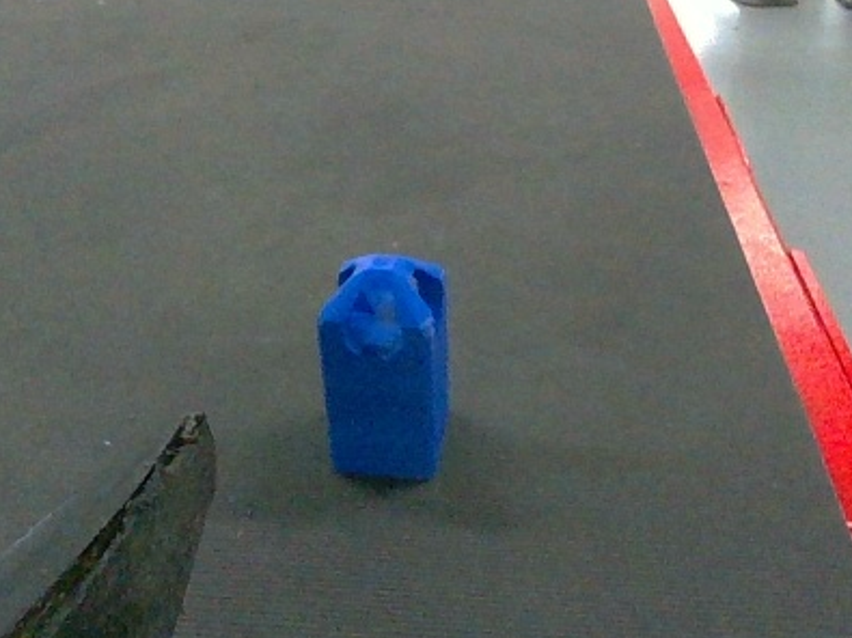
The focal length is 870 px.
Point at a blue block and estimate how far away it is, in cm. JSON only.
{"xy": [385, 369], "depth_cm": 33.7}
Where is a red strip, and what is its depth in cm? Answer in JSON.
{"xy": [771, 294], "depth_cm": 50.1}
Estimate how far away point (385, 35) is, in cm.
93.3
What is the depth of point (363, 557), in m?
0.333
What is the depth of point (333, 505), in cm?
35.4
